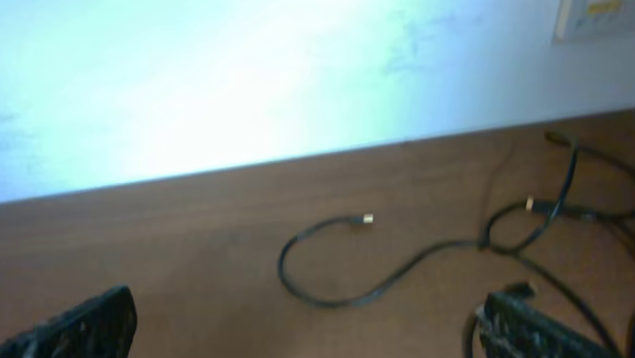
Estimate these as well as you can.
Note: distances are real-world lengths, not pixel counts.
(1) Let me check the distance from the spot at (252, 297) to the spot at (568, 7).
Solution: Looks like 54.7 centimeters.
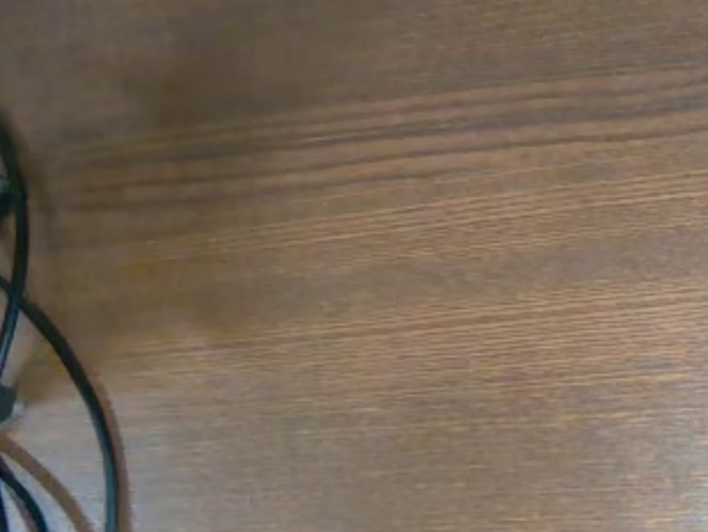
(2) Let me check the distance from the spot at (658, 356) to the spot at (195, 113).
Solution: Looks like 24.2 centimeters.
